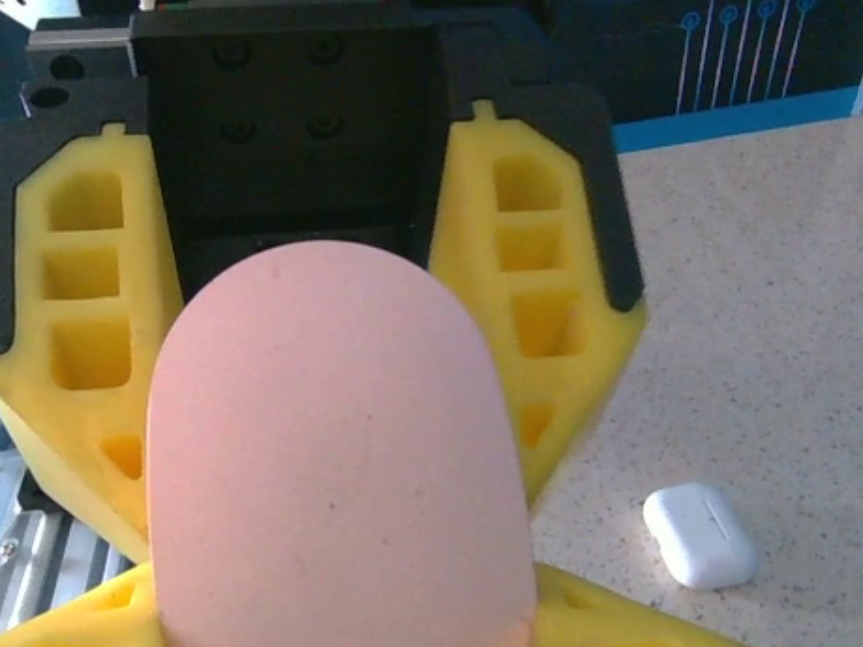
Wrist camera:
the small white case @ (708, 554) aperture needed:
0.044 meters
camera-to-small white case @ (708, 554) distance:
0.375 meters
viewer distance to the pale pink pebble-shaped case @ (336, 509):
0.075 meters
